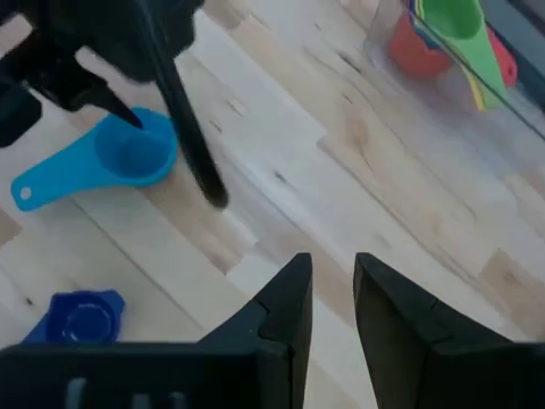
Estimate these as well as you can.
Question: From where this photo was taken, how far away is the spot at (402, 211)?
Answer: 37.0 centimetres.

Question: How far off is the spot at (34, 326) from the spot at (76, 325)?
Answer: 3.6 centimetres.

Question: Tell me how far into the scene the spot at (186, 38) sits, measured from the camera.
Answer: 20.1 centimetres.

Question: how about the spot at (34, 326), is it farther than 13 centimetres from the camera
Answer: Yes.

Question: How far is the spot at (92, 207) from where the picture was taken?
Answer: 32.9 centimetres.

